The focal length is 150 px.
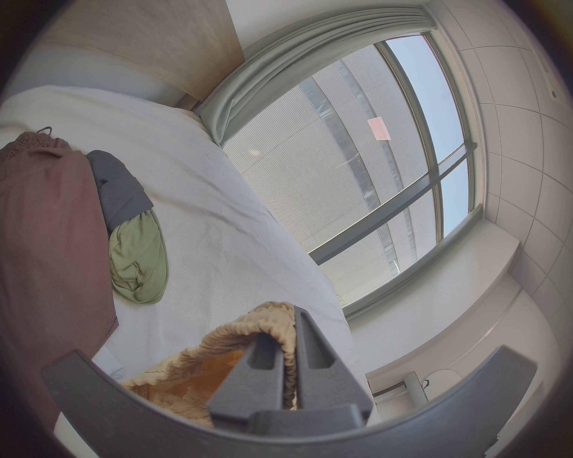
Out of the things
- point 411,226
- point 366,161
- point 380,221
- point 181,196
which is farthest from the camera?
point 411,226

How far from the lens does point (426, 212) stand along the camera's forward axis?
1.450 metres

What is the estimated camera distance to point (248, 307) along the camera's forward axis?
0.352 m

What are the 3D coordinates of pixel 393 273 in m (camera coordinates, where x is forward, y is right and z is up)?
(1.796, 1.442, -0.592)

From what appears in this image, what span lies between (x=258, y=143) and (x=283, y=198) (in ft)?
1.569

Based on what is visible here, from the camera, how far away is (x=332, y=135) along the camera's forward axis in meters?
1.072

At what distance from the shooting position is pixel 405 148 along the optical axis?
3.785 feet

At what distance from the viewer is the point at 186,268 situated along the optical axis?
0.266 metres

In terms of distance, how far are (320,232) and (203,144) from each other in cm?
120.5

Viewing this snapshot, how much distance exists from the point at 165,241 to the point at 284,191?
1074 mm

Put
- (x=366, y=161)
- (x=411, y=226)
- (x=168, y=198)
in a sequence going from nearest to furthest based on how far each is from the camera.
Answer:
(x=168, y=198) → (x=366, y=161) → (x=411, y=226)

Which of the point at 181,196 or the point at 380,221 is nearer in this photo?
the point at 181,196

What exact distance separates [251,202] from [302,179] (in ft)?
1.806

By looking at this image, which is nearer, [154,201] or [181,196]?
[154,201]

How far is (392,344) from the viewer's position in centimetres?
132.5

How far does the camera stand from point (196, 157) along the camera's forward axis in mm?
532

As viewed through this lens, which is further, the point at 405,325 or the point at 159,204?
the point at 405,325

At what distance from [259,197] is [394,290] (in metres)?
1.970

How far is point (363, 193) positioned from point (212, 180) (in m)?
1.279

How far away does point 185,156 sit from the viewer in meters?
0.460

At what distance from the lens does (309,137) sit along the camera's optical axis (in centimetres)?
106.5

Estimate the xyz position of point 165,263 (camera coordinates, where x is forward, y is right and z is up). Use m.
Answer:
(0.209, -0.197, -0.056)

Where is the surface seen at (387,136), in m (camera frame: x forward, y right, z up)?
(1.097, 0.903, 0.827)
